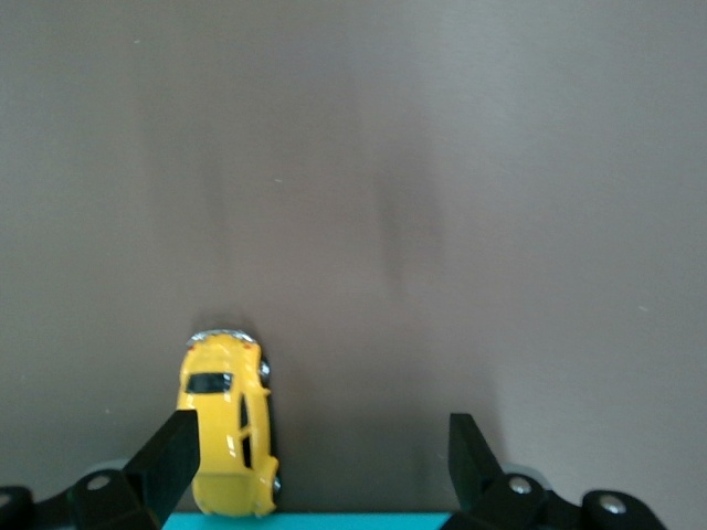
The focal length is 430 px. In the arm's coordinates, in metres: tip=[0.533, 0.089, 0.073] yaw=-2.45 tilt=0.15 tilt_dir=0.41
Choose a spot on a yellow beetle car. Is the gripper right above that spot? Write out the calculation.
Yellow beetle car: at (224, 375)
Spot straight below the gripper: (356, 359)
Error right in the picture ≈ -0.067 m
Error up in the picture ≈ -0.003 m
Picture right, in the arm's axes = (cos(yaw), sin(yaw)) = (cos(-2.45), sin(-2.45)) = (-0.770, -0.638)
Picture up, in the arm's axes = (-sin(yaw), cos(yaw)) = (0.638, -0.770)
Move = error right · picture right + error up · picture up = -0.067 · (-0.770, -0.638) + (-0.003) · (0.638, -0.770) = (0.050, 0.045) m
New position = tip + move = (0.533, 0.089) + (0.050, 0.045) = (0.583, 0.134) m
Distance to move = √(0.050² + 0.045²) = 0.067 m
Lined up (within 0.02 m)? 0.067 ≥ 0.02, so no
